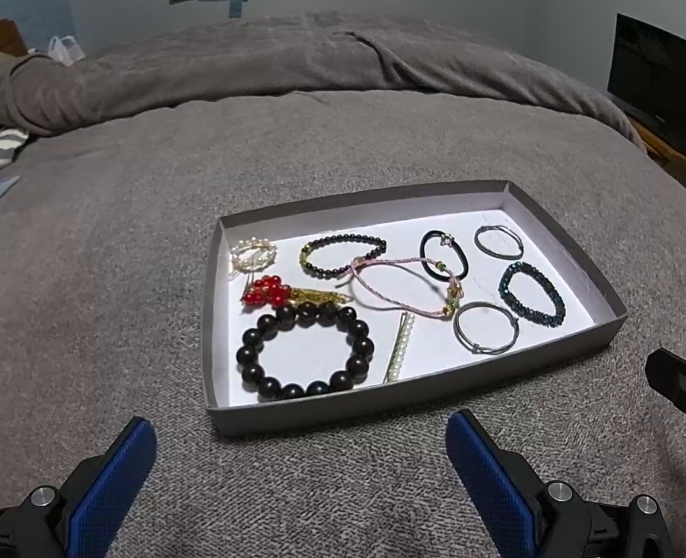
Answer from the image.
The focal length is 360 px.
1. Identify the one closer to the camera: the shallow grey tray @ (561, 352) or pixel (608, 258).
the shallow grey tray @ (561, 352)
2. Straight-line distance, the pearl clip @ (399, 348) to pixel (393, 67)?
68.3 cm
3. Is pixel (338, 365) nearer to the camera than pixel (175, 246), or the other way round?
pixel (338, 365)
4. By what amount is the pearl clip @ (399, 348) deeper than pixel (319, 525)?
8.5 cm
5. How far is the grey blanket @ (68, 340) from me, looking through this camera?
23.4 cm
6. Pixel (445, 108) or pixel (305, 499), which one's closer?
pixel (305, 499)
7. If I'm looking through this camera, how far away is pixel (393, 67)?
68.6 cm
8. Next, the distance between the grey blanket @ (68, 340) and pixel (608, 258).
51.4 cm
